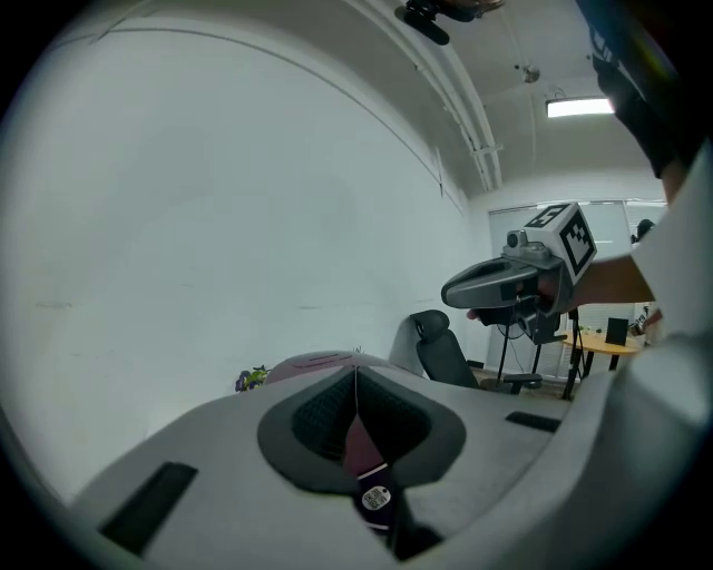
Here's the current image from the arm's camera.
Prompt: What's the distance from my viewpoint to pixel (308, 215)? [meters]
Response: I'd say 0.51 meters.

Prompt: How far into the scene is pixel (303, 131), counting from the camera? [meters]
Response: Approximately 0.47 meters.

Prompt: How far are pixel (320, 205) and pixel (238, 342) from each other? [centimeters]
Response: About 49 centimeters apart.

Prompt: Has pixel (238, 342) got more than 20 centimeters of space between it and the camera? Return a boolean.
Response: true

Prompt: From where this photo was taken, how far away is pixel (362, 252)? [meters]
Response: The depth is 0.67 meters.

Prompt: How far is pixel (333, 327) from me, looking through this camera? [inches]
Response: Around 23 inches.

